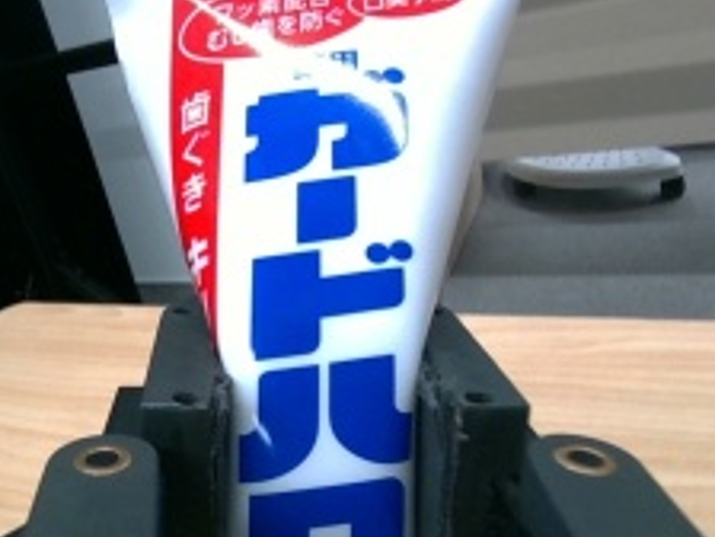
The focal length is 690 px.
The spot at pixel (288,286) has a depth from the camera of 8.3cm.
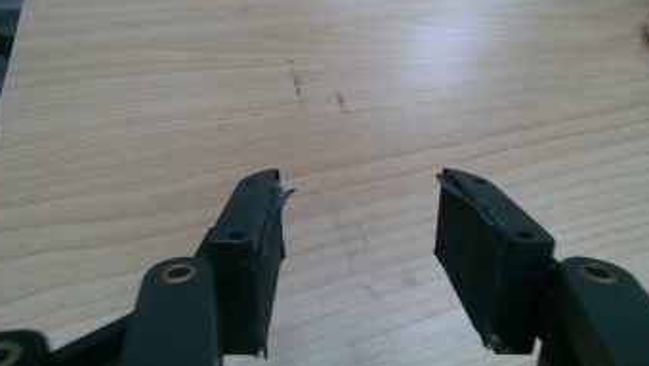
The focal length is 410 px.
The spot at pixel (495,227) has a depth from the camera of 7.8cm.
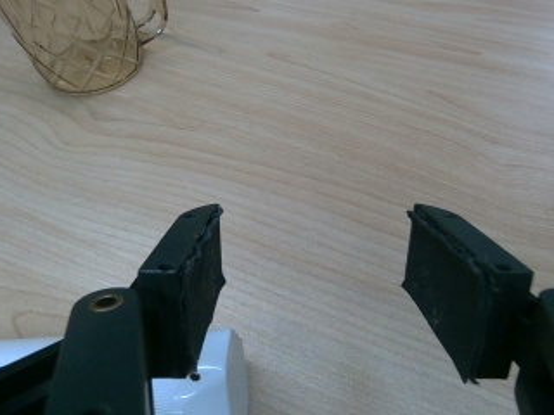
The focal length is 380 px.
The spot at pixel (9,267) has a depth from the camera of 18.0cm.
